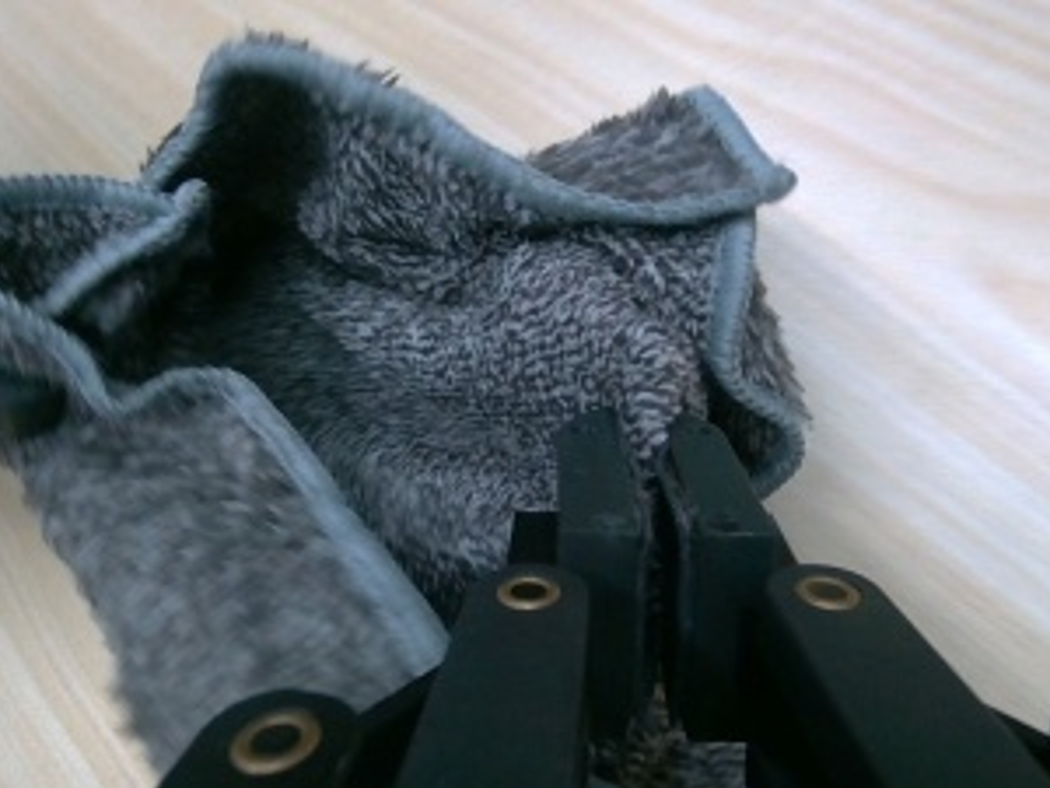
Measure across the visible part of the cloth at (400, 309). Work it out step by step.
Physical size: about 14.0 cm
Edges: (34, 506), (741, 128)
Apparent size = sqrt((741 - 34)^2 + (506 - 128)^2) = 802 px
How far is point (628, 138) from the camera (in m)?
0.15
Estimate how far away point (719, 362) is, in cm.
10.8
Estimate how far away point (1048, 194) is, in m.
0.16
